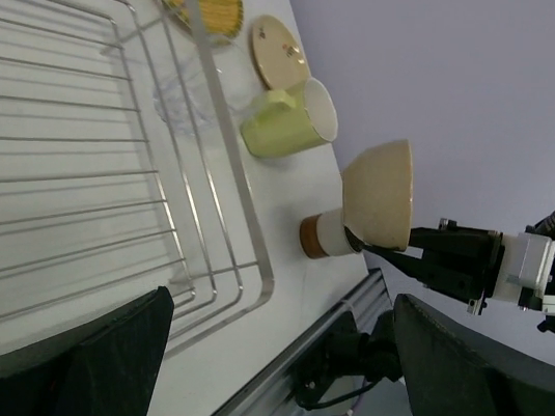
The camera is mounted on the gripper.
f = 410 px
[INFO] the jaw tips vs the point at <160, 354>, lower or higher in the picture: Higher.
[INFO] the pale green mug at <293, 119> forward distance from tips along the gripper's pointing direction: 358 mm.
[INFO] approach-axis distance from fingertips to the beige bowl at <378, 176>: 217 mm.
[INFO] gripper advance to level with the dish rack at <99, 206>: 178 mm.
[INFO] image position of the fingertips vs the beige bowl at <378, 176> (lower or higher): Lower.
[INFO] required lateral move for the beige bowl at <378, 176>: Right.
